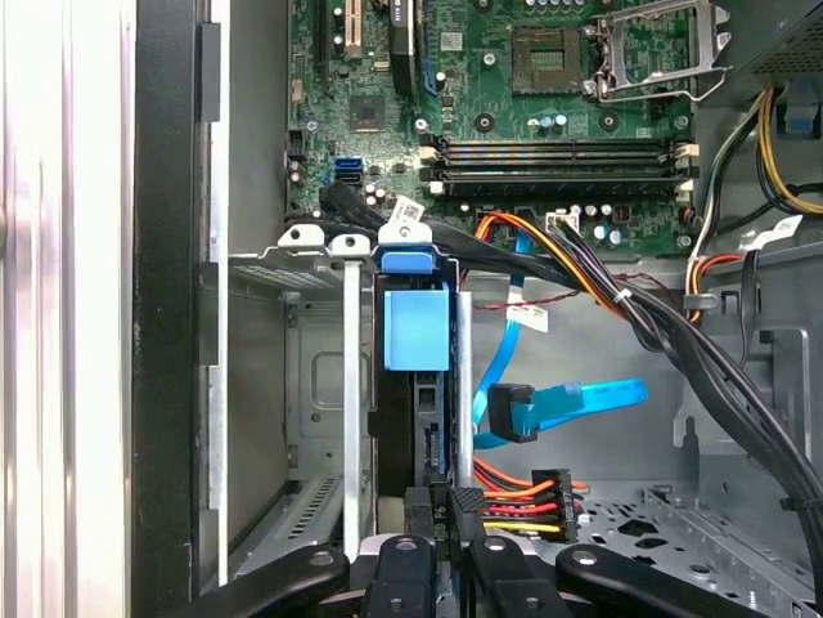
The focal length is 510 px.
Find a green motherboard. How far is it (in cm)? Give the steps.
Location: (516, 58)
Edge pixels: (291, 129), (691, 129)
Size in the image = 691 - 291 = 400 px
Actual size ≈ 24.2 cm
Depth = focal length · actual size / size in the image = 510 · 24.2 / 400 = 30.9 cm
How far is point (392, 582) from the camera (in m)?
0.095
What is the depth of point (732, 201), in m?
0.310
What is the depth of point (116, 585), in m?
0.328
